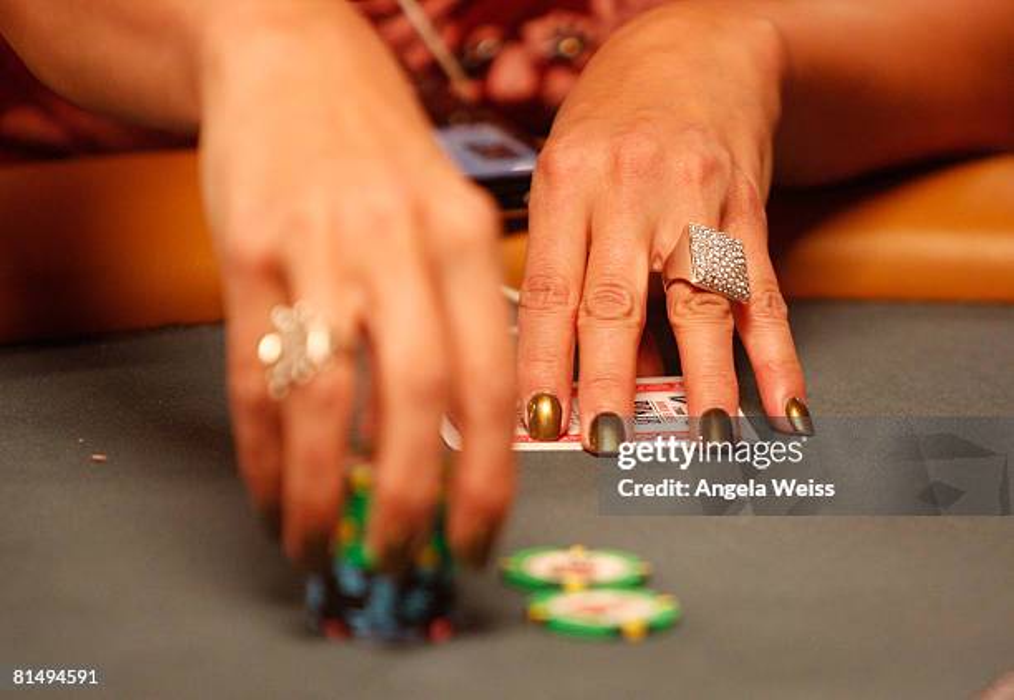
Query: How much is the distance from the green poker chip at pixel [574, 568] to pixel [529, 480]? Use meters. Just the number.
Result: 0.088
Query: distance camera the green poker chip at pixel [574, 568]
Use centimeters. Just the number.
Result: 62.7
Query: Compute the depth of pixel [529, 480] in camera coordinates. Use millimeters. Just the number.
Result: 713
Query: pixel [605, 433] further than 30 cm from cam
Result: Yep.
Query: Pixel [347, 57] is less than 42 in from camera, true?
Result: Yep.
